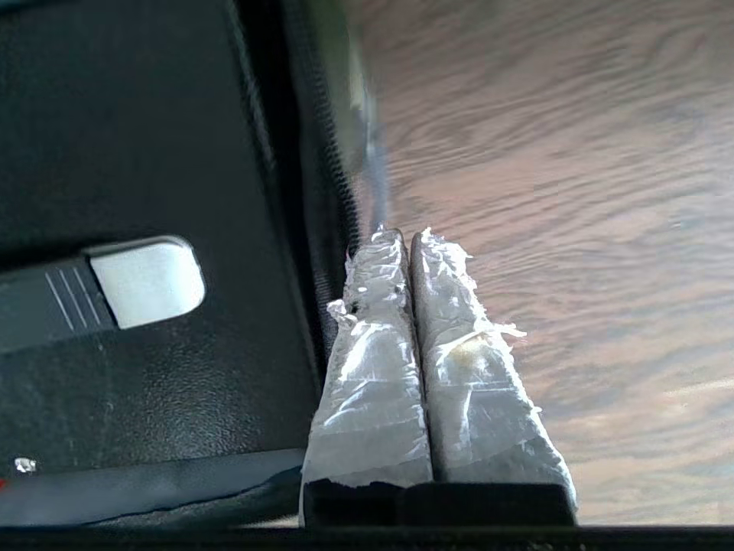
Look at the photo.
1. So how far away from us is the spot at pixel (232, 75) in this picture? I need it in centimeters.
approx. 15.5 cm
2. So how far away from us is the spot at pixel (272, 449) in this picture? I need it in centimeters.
approx. 21.6 cm
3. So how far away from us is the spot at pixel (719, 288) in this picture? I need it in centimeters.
approx. 33.8 cm
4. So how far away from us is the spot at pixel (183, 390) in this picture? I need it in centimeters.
approx. 19.9 cm
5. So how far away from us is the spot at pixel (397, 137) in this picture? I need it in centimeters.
approx. 29.6 cm
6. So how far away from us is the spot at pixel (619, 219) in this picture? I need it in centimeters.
approx. 31.6 cm
